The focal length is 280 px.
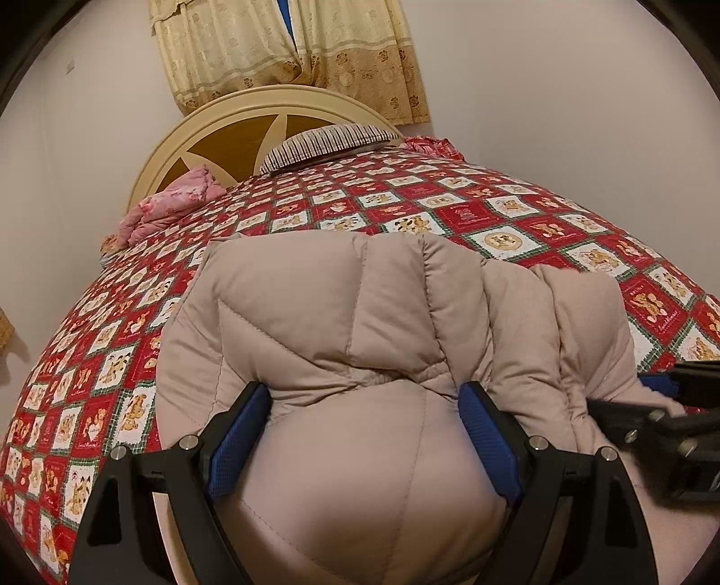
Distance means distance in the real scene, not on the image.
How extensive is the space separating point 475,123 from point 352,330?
1902mm

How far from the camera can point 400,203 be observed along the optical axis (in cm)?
48.0

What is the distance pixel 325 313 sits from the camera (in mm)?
106

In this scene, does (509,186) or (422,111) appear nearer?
(509,186)

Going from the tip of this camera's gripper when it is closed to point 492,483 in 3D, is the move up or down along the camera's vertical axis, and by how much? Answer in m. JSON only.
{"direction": "down", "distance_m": 0.020}

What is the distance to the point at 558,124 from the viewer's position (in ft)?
2.78

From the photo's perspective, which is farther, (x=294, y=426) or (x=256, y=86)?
(x=256, y=86)

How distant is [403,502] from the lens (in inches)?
2.70

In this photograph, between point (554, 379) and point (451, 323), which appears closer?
point (554, 379)

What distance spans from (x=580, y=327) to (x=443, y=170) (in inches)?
26.31

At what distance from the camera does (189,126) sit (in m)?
1.01

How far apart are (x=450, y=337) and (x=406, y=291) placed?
2.6 centimetres

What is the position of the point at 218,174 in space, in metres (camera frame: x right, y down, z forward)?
(-0.788, -0.741, 1.222)

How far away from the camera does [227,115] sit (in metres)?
1.05

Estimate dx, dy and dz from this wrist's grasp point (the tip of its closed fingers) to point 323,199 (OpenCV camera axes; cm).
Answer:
(-8.8, -28.0, 44.1)

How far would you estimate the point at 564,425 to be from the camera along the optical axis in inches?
2.86

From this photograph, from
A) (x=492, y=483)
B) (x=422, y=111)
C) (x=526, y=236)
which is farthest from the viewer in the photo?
(x=422, y=111)

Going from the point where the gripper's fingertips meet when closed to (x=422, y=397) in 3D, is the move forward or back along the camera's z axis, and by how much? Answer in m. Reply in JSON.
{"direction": "back", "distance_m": 0.030}

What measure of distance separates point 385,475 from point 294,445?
0.03 meters

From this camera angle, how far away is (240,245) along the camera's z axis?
0.404 feet

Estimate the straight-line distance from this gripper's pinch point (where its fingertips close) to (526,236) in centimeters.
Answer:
31.0

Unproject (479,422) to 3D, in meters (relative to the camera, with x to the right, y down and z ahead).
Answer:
(0.041, 0.039, 0.084)

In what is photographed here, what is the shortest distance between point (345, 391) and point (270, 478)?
1.72 inches

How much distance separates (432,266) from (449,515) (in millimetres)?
95

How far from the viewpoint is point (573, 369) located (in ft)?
0.29

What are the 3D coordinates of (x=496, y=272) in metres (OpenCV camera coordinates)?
(0.062, -0.017, 0.117)

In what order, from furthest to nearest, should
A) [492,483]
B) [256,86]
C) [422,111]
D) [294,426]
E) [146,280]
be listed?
[422,111], [256,86], [146,280], [294,426], [492,483]
